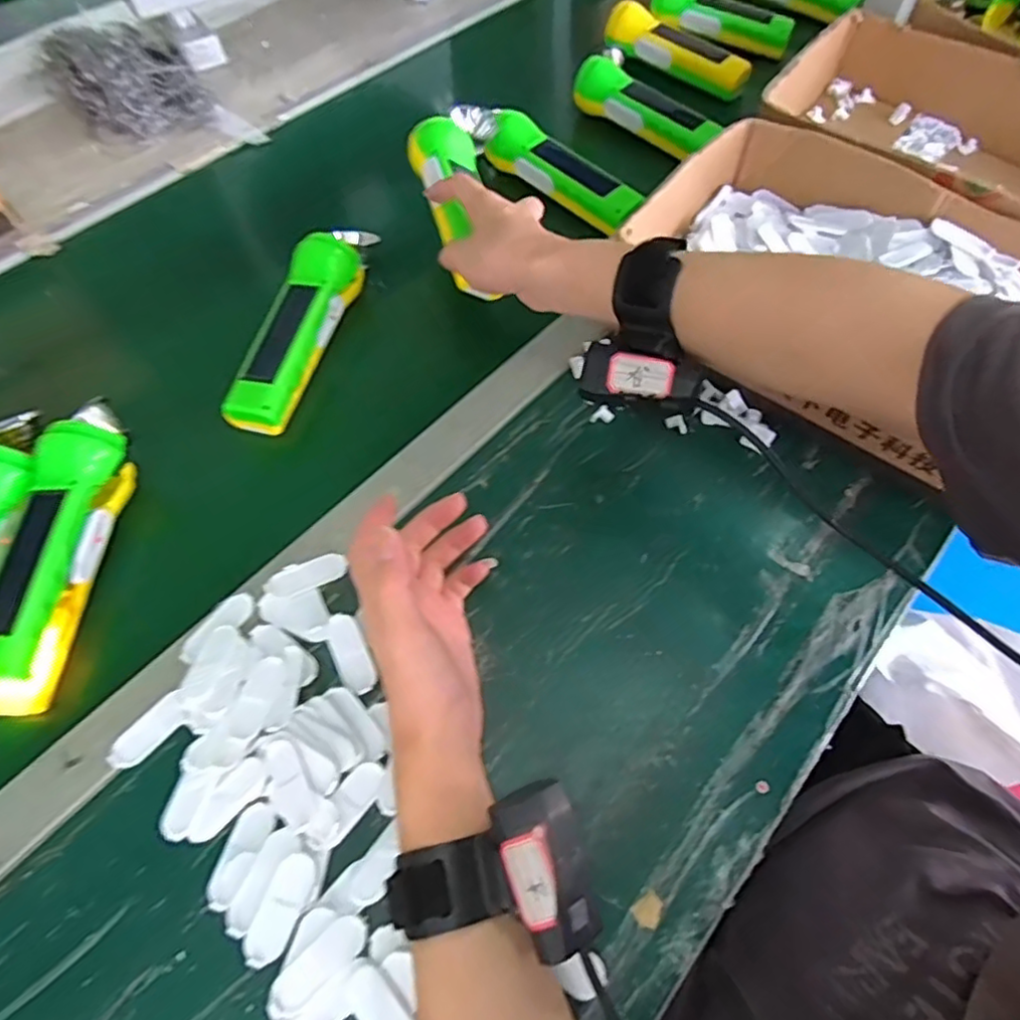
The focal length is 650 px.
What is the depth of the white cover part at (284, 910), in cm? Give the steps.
Edge pixels: (310, 855), (250, 966)
True span ≈ 6.4 cm
Span in pixels = sqrt((310 - 250)^2 + (966 - 855)^2) = 126 px
Depth = focal length * true span / span in pixels = 650 * 6.4 / 126 = 33.0 cm
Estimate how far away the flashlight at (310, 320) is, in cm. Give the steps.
Edge pixels: (346, 230), (252, 433)
True span ≈ 17.2 cm
Span in pixels = sqrt((346 - 252)^2 + (433 - 230)^2) = 224 px
Depth = focal length * true span / span in pixels = 650 * 17.2 / 224 = 49.9 cm
